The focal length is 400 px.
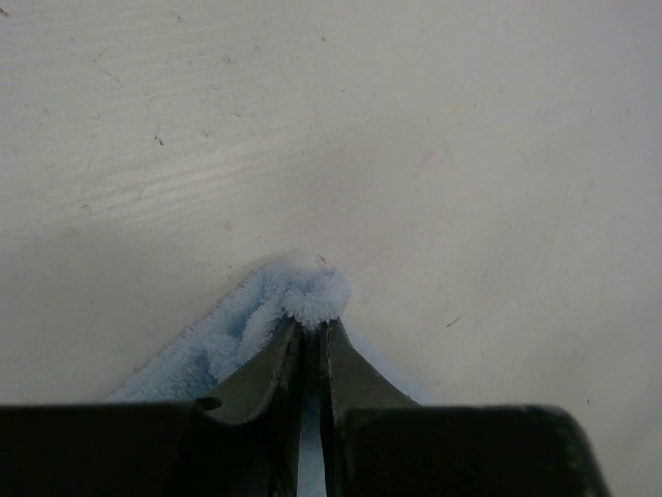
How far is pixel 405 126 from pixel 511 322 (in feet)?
0.410

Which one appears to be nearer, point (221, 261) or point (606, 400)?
point (221, 261)

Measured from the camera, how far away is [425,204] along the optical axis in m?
0.196

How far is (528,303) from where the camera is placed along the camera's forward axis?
0.772ft

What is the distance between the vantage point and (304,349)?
0.106 metres

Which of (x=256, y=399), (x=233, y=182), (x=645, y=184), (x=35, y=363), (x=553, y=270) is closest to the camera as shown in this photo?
(x=256, y=399)

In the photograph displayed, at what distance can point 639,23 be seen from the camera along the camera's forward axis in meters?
0.297

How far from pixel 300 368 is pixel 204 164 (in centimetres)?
8.7

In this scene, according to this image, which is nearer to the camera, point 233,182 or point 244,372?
point 244,372

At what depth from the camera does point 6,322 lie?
0.117m

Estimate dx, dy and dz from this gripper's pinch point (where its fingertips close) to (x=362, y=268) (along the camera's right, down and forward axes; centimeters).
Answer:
(1.9, -1.7, 3.0)

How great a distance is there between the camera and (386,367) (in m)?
0.183

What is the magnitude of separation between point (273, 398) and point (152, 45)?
0.412ft

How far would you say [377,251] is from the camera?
182 mm

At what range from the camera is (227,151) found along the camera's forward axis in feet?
0.488

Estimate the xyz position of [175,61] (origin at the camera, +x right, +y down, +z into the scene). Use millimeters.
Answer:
(-57, -66, 139)

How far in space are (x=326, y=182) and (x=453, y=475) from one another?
0.481ft

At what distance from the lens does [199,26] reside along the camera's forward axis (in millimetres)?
143

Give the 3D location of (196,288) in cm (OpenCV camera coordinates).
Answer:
(-5.0, 1.3, 14.3)

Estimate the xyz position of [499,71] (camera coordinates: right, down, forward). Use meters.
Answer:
(0.089, -0.100, 0.221)

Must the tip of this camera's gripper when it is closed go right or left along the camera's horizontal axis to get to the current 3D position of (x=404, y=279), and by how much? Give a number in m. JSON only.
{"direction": "right", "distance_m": 0.040}

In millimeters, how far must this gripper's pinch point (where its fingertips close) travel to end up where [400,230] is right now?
65

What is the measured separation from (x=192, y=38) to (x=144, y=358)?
0.113m

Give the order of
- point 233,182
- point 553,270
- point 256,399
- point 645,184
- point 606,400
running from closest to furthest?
point 256,399 < point 233,182 < point 553,270 < point 606,400 < point 645,184

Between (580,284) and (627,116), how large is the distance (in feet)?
0.437

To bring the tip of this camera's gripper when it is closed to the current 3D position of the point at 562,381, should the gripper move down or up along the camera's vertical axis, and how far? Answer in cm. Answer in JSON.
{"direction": "down", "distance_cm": 5.7}

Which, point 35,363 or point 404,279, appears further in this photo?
point 404,279
